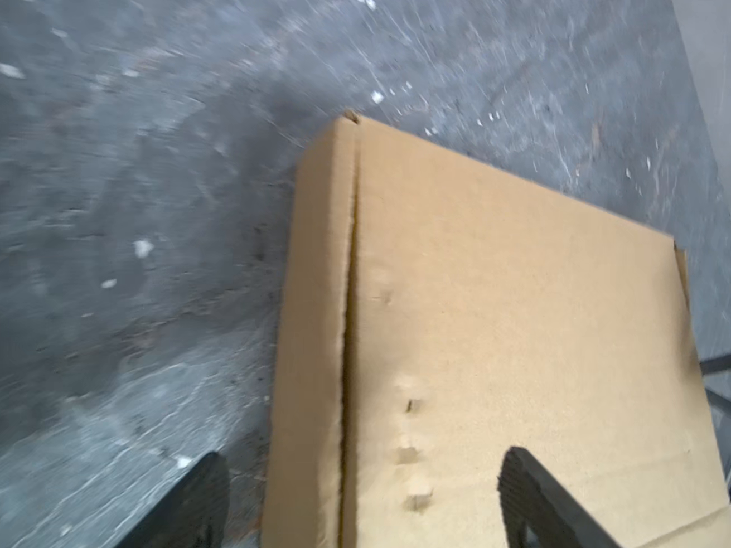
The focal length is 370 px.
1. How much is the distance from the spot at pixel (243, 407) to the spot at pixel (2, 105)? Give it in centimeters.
13.2 centimeters
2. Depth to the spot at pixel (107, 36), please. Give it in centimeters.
14.1 centimeters
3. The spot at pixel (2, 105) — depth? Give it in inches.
4.9 inches
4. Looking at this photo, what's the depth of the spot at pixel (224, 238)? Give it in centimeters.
15.9 centimeters
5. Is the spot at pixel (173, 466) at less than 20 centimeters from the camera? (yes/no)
yes
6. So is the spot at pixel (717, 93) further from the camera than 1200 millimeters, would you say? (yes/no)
no
